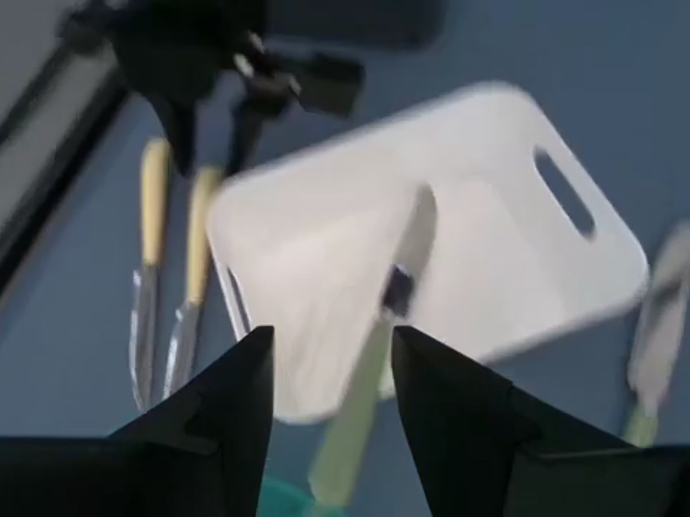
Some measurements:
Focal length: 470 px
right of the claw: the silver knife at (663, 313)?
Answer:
Yes
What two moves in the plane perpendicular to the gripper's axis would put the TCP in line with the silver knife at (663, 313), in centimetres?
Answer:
21.3 cm right and 6.7 cm down
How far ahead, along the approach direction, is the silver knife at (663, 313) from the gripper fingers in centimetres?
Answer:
15.3 cm
